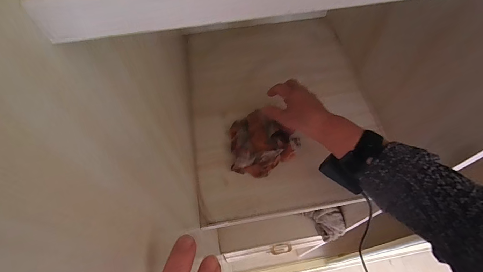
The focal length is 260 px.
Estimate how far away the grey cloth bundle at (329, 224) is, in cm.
81.4
